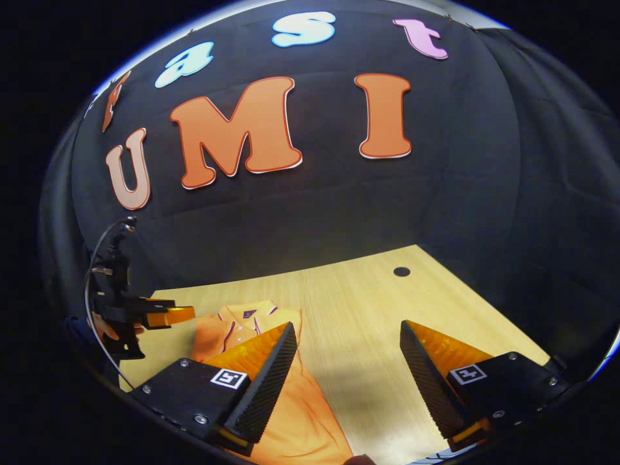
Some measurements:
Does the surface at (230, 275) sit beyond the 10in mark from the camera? yes
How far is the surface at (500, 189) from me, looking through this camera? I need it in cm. 43.2
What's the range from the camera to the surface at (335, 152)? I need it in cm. 51.3
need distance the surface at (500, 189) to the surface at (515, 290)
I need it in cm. 42.7
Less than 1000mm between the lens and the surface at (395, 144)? yes
